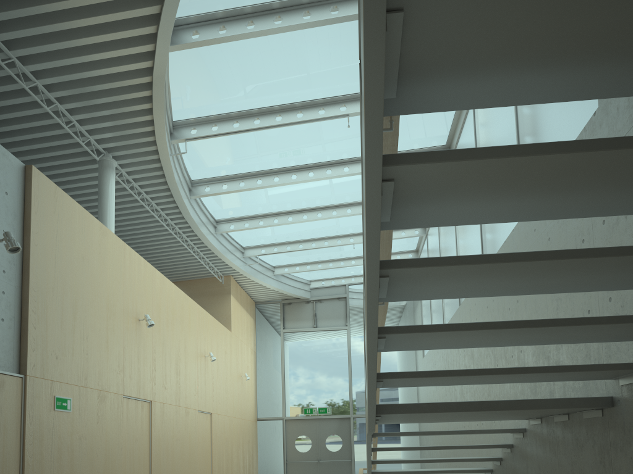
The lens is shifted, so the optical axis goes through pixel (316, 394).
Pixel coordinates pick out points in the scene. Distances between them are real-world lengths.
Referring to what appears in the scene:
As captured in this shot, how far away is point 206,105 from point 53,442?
15.8ft

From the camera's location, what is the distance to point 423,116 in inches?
306

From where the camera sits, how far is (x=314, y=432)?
15.4 meters

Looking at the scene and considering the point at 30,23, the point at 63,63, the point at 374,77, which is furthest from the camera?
the point at 63,63

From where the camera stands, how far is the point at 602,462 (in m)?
3.53

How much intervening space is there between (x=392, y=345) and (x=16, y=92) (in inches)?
222

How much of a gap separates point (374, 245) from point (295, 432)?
13741mm

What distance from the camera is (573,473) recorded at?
4022 millimetres

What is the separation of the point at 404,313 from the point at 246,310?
15.1 ft

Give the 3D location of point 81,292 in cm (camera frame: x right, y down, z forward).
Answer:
(-265, -115, 591)

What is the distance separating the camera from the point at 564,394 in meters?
4.16

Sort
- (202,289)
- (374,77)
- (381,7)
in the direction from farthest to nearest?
(202,289)
(374,77)
(381,7)

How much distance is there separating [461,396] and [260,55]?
5.52 meters

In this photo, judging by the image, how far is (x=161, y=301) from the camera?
27.3ft

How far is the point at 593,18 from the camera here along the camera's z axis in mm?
1245

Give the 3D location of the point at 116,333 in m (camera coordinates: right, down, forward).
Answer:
(-2.56, -0.77, 6.73)

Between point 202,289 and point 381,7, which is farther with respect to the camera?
point 202,289

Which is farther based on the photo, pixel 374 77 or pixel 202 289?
pixel 202 289

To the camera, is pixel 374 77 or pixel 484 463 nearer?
pixel 374 77

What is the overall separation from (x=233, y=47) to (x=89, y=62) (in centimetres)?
161

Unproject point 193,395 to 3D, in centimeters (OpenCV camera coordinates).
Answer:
(-228, 2, 970)

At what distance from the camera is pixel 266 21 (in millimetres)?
5549

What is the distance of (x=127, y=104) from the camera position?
6.11 m
